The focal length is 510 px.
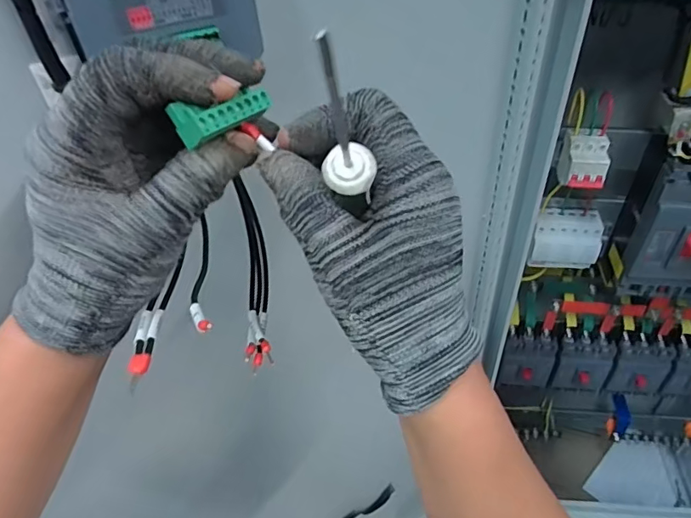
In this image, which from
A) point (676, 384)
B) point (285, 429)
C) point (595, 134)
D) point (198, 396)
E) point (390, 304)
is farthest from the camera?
point (676, 384)

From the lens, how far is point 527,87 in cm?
45.3

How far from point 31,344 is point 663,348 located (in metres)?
1.079

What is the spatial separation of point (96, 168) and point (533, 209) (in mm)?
484

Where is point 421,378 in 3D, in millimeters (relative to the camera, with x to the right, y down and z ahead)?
(32, 50, 210)

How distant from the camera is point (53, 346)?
24.5 cm

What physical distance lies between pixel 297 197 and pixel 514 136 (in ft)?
1.124

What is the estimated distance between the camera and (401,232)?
204 millimetres

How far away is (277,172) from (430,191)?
2.69 inches

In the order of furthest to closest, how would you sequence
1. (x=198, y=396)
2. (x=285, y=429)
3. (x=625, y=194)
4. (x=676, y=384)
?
1. (x=676, y=384)
2. (x=625, y=194)
3. (x=285, y=429)
4. (x=198, y=396)

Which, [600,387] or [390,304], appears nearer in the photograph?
[390,304]

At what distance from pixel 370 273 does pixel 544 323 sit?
90.4 centimetres

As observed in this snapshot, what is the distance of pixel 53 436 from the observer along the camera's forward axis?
0.892ft

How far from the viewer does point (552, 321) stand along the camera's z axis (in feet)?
3.235

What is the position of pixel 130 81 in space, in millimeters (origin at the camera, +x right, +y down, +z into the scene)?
(-81, -67, 199)

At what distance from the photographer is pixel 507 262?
66.0cm

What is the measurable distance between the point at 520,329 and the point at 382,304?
0.888m

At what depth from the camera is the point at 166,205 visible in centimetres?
22.5

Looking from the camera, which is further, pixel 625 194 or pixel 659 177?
pixel 625 194

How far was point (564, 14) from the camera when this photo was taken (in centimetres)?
45.1

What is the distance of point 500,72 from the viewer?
0.451 m

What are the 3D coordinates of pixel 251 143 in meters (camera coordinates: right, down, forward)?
(-0.041, -0.051, 0.229)

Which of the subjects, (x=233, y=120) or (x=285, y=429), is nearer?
(x=233, y=120)
